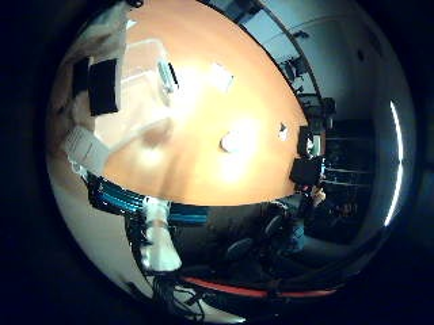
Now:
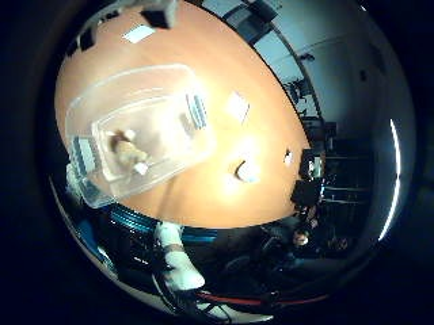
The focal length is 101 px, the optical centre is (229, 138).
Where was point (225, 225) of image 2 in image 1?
[216, 203]
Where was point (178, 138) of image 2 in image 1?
[156, 110]
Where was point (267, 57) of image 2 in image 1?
[258, 36]
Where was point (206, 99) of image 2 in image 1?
[184, 71]
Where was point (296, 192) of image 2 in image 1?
[295, 171]
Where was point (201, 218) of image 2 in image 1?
[187, 195]
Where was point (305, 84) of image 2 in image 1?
[301, 62]
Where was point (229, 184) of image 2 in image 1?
[215, 157]
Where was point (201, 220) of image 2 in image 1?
[187, 196]
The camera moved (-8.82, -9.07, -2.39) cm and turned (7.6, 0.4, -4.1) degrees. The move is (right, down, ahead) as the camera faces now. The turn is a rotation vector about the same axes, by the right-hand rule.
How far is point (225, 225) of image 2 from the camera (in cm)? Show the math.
Match in image 1: (216, 203)
Lens distortion: too large to triangulate
Estimated depth ≈ 49.2 cm
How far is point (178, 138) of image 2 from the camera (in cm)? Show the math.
Match in image 1: (156, 110)
Lens distortion: too large to triangulate
Estimated depth ≈ 38.5 cm
